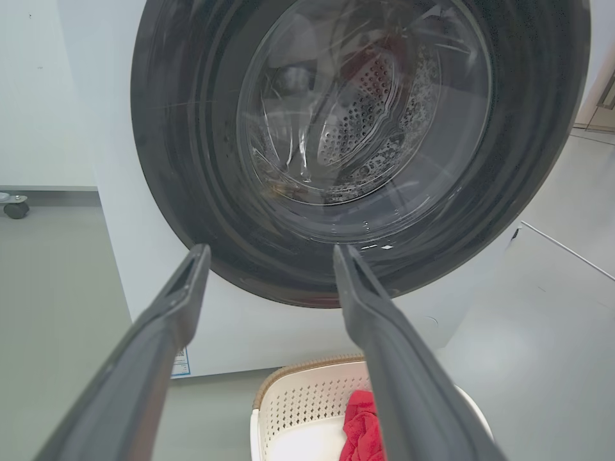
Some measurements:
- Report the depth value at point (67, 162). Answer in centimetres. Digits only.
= 89.5
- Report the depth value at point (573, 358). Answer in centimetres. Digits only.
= 79.3
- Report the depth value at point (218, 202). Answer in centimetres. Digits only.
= 34.9
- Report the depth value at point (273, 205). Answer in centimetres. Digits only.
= 39.2
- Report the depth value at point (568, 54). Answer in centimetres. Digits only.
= 35.0
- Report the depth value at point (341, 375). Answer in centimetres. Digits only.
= 48.6
